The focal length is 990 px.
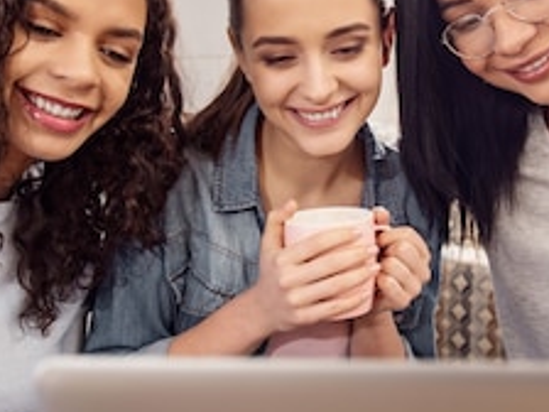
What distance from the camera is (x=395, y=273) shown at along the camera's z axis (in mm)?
1048

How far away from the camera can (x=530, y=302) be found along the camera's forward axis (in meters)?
1.29

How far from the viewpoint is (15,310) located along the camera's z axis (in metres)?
1.09

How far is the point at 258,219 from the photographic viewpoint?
1.29 metres

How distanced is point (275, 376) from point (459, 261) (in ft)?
5.75

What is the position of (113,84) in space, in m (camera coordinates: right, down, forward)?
(-0.17, -0.13, 1.05)

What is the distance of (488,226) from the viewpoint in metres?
1.31

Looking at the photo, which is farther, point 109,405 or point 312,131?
point 312,131

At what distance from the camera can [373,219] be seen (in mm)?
1002

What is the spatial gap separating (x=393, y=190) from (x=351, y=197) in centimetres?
6

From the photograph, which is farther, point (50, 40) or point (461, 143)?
point (461, 143)

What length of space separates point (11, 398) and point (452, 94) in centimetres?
65

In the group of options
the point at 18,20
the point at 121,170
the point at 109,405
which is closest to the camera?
the point at 109,405

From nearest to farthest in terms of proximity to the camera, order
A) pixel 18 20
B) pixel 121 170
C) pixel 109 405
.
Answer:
pixel 109 405 < pixel 18 20 < pixel 121 170

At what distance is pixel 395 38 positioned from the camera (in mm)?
1273

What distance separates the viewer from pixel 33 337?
3.58ft

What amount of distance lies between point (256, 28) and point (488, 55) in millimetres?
283

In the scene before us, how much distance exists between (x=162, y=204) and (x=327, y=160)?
24 cm

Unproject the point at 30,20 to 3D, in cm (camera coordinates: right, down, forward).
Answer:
(-24, -19, 100)

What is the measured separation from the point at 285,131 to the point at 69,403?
826 millimetres

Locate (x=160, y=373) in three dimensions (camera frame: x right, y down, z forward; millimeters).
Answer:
(-45, 68, 406)

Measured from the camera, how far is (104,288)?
46.1 inches
